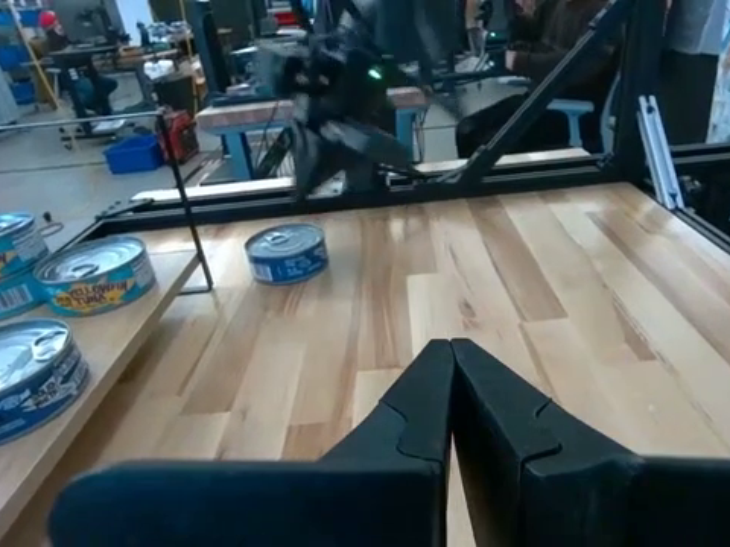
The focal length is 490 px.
The range offset of the spot at (x=639, y=88) beyond the spot at (x=657, y=445) is 325 mm.
The straight-line distance between the spot at (x=566, y=444) and the spot at (x=434, y=193) is 630 mm.
The spot at (x=314, y=137) lies at roughly 435 mm from the camera.
